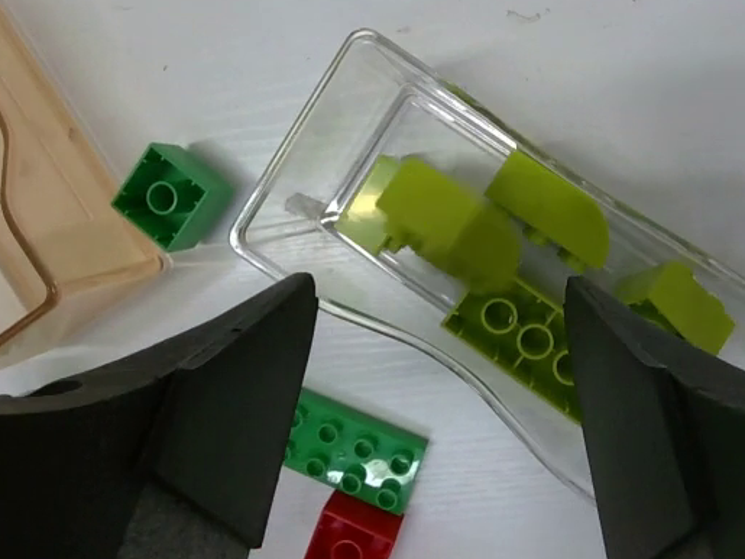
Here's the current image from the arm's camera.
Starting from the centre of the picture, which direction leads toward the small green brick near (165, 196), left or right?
left
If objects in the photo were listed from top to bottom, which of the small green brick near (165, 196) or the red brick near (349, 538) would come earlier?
the small green brick
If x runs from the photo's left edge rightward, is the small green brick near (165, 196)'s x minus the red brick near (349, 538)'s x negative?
yes
